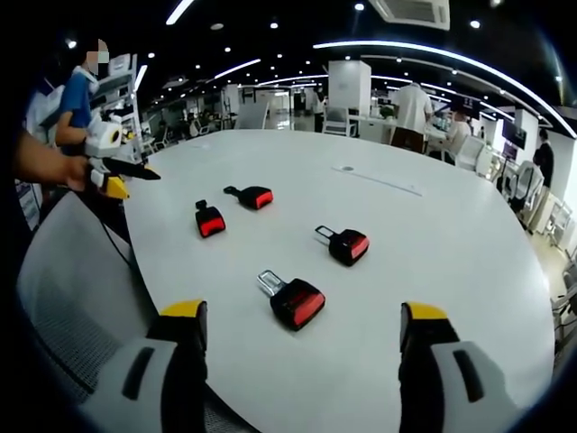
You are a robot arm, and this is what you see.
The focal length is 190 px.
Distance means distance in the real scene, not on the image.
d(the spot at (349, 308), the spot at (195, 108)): 746 cm.
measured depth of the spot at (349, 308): 21 cm.
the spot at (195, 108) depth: 524 cm.
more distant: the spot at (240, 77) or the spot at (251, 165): The spot at (240, 77).
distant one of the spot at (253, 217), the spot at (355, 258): The spot at (253, 217).
